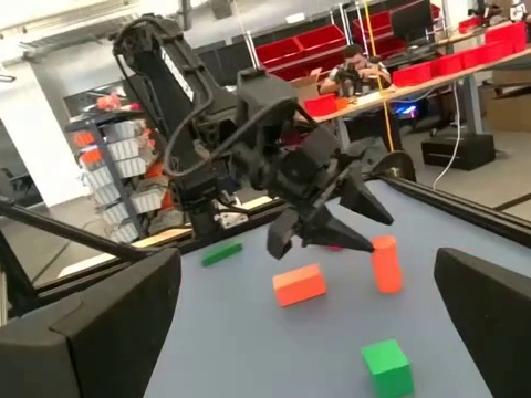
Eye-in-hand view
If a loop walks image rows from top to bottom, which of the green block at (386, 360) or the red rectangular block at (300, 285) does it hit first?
The red rectangular block

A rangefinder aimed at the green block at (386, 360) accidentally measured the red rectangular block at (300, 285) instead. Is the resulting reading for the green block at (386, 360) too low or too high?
Too high

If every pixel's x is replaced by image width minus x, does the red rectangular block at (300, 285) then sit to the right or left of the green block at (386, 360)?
Right

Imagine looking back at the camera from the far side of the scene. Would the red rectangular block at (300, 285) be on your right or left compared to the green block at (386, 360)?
Right

